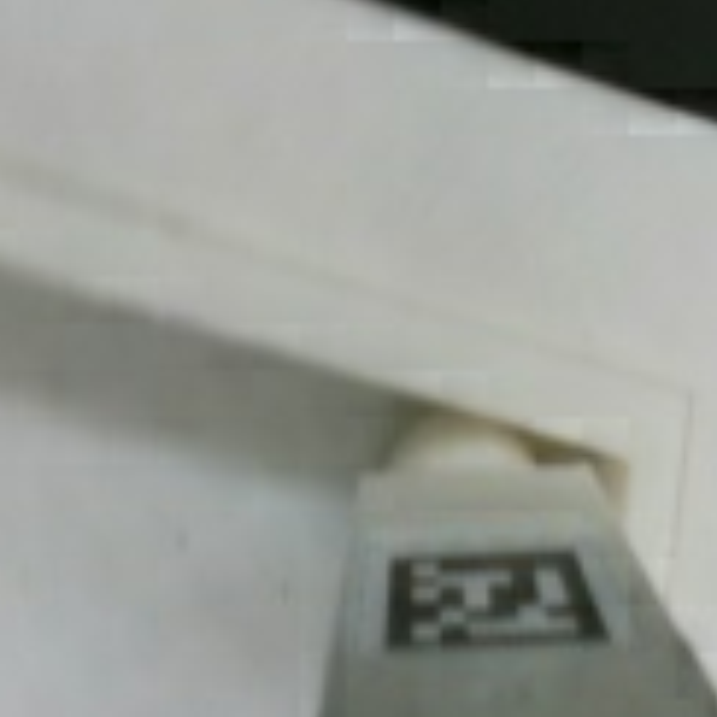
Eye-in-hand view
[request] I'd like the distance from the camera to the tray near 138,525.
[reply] roughly 6.0 in
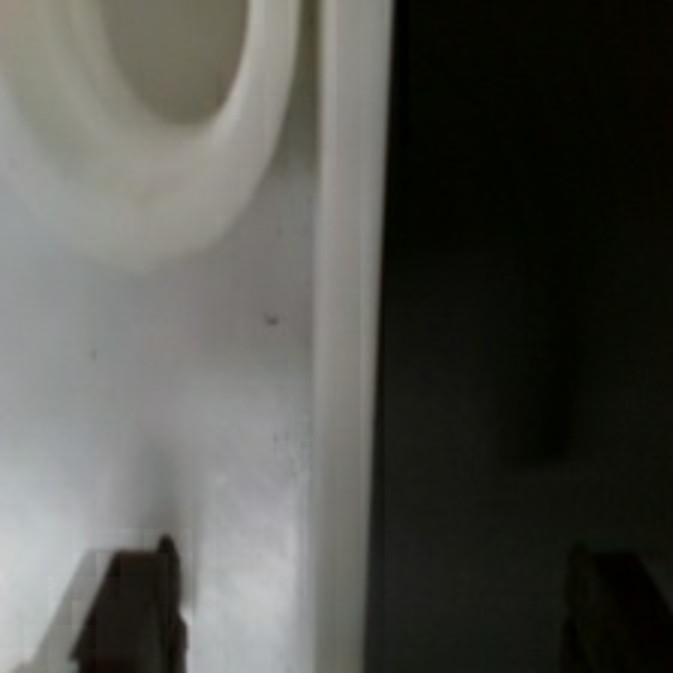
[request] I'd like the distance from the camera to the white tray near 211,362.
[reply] roughly 3.4 in
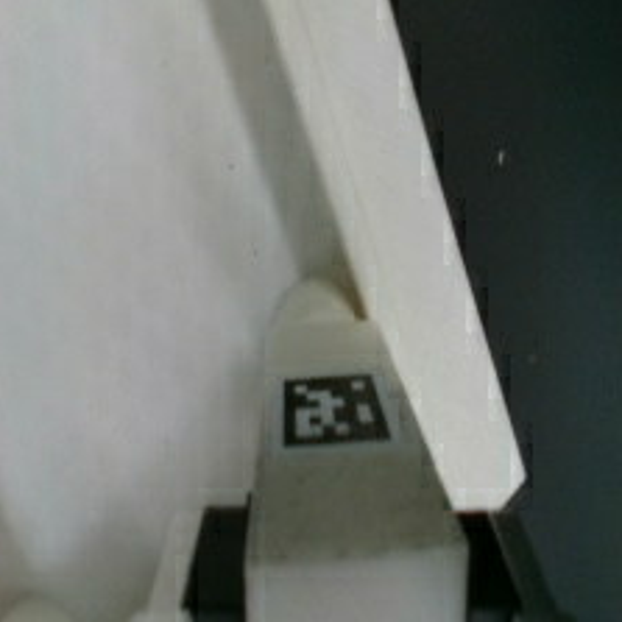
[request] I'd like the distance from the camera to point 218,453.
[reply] roughly 6.0 in
